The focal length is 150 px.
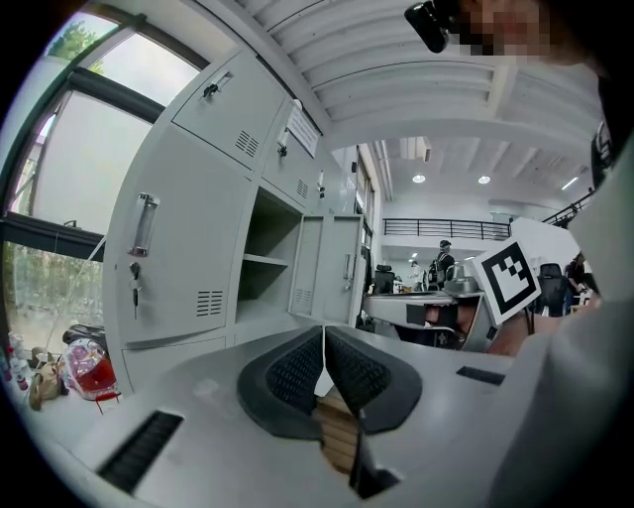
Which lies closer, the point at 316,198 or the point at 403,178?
the point at 316,198

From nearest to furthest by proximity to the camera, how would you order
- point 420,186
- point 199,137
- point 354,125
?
1. point 199,137
2. point 354,125
3. point 420,186

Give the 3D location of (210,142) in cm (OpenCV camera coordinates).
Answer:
(-26.3, -27.0, 26.5)

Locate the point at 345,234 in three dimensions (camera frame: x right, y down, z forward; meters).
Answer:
(0.100, -0.073, 0.563)

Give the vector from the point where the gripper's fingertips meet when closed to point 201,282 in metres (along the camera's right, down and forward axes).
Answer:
(-0.275, 0.012, 0.177)

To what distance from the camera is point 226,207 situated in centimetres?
33.2

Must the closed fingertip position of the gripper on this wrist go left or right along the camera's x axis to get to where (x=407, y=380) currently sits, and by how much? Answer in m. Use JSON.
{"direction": "right", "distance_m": 0.027}

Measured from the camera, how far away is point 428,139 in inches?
120.55

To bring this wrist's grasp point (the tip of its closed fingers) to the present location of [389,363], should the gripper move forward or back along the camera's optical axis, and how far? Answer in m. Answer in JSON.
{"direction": "back", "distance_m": 0.056}

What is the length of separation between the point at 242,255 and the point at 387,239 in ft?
21.211

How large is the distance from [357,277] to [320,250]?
17.3 centimetres

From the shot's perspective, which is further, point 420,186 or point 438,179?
point 420,186

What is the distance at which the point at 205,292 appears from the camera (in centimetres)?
29.6

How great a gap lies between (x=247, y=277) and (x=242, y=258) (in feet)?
1.423

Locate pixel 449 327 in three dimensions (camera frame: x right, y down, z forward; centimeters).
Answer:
(13.2, 7.5, 11.4)

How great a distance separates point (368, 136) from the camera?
135.2 centimetres

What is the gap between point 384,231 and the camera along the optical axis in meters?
6.143

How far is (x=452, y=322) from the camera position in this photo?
0.114 m

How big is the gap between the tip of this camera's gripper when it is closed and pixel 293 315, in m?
0.535

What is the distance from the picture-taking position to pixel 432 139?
3013mm

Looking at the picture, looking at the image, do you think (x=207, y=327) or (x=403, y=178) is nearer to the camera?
(x=207, y=327)

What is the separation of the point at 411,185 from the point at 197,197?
716.4 centimetres

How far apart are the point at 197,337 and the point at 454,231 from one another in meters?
7.272

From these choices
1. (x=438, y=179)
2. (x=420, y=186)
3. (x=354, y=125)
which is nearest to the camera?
(x=354, y=125)

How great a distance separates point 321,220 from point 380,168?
5516mm

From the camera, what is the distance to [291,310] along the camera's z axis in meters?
0.587

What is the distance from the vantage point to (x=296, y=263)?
604 millimetres
